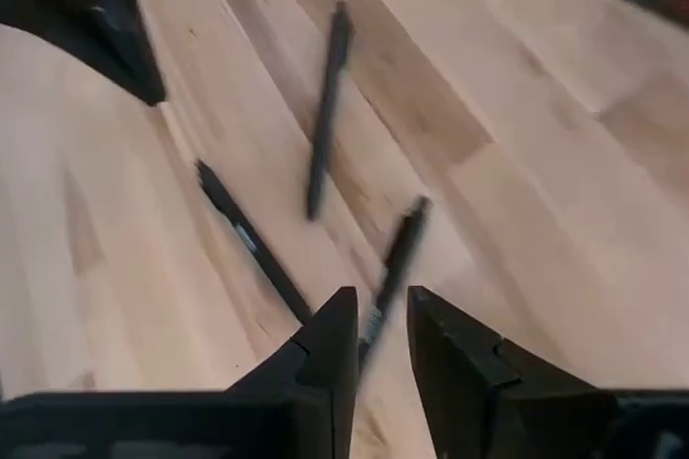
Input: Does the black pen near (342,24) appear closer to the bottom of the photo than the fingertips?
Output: nope
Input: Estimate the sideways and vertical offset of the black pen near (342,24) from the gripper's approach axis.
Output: left: 15 millimetres, up: 86 millimetres
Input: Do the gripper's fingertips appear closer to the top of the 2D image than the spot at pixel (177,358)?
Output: yep
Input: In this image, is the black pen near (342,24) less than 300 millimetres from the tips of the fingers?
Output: yep
